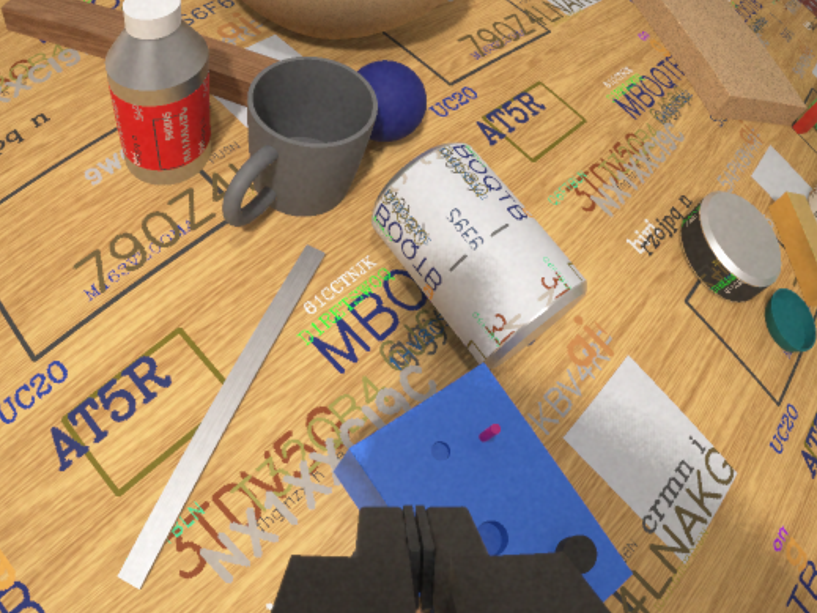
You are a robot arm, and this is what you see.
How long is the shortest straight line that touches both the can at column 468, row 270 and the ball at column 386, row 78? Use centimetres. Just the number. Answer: 4.3
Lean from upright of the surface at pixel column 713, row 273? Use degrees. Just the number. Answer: 0
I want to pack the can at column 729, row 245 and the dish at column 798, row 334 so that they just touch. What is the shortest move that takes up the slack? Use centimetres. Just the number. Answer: 1.1
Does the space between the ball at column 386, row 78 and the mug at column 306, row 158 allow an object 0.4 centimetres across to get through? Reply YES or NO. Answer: YES
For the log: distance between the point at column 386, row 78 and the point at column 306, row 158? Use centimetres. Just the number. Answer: 9.2
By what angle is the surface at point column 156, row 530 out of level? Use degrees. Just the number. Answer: 1
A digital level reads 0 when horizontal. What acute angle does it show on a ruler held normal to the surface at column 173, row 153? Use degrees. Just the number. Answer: 0
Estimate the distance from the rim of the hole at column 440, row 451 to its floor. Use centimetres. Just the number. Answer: 0.3
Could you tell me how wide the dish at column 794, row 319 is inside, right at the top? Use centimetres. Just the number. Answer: 5.2
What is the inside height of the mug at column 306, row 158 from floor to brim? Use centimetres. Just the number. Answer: 6.5
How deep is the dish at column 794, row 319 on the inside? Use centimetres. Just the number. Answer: 1.0
